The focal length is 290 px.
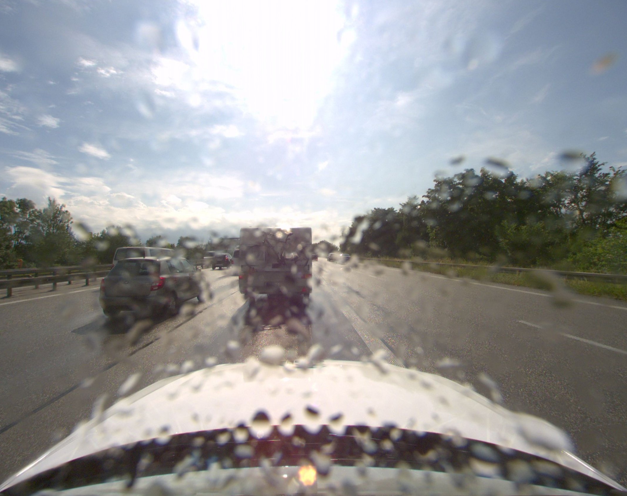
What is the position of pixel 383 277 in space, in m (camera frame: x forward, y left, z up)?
(18.36, -4.35, -1.83)

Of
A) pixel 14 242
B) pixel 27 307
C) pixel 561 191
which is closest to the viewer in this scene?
pixel 27 307

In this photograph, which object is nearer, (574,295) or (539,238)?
(574,295)

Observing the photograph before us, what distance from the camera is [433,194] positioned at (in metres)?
27.8

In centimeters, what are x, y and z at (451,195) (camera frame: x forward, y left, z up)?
(2646, -1227, 466)

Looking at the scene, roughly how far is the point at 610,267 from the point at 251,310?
1451 centimetres

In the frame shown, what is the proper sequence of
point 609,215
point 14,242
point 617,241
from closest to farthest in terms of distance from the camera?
point 617,241, point 609,215, point 14,242

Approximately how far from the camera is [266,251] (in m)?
7.93

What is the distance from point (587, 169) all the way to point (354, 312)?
28446 mm

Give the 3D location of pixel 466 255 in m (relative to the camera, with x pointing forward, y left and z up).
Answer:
(23.40, -12.01, -0.59)

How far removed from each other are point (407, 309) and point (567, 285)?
8.34 metres

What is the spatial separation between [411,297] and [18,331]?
10.4m

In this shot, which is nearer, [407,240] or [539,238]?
[539,238]

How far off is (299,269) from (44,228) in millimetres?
51647

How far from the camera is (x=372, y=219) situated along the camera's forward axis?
155 feet

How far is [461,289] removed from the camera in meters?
12.0

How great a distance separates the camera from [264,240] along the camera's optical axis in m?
8.04

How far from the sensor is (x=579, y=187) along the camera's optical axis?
2565cm

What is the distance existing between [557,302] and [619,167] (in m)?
27.1

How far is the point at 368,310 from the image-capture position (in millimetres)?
7694

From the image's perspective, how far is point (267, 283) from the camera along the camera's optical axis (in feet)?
26.8

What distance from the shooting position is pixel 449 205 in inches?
1034

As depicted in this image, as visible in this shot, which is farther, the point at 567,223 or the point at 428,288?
the point at 567,223
